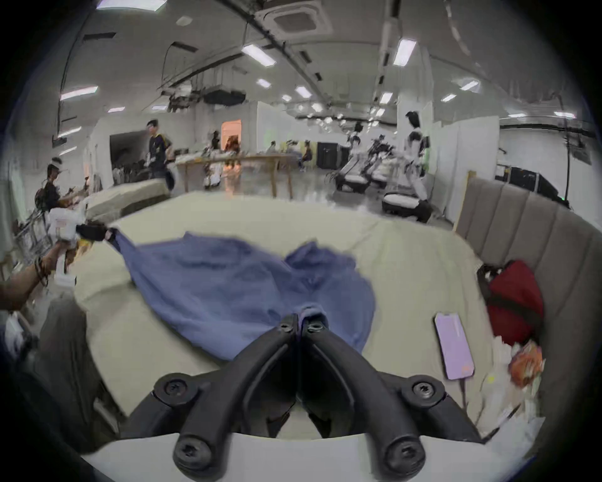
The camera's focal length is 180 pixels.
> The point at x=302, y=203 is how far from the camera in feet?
3 ft
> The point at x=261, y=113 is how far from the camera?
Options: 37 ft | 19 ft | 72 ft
19 ft
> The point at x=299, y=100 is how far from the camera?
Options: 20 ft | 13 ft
20 ft
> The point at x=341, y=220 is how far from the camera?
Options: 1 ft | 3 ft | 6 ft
3 ft
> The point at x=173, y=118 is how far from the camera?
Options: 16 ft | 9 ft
16 ft
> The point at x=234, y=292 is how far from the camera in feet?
1 ft
